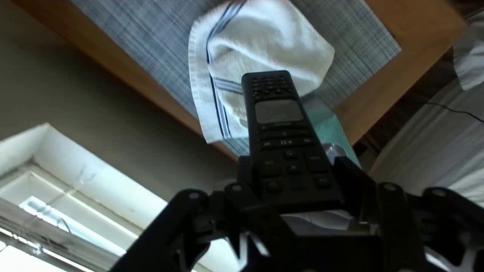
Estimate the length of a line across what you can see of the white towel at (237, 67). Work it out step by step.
Actual span ≈ 22.2 cm
Edges: (193, 98), (306, 19)
Apparent span = sqrt((306 - 193)^2 + (98 - 19)^2) = 138 px
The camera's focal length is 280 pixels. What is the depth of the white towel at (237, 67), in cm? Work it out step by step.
Distance = focal length * actual span / apparent span = 280 * 22.2 / 138 = 45.0 cm
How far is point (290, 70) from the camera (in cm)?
43.5
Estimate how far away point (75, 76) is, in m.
0.53
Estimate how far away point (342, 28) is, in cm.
44.7
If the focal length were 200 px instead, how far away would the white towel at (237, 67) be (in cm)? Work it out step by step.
Distance = focal length * actual span / apparent span = 200 * 22.2 / 138 = 32.2 cm
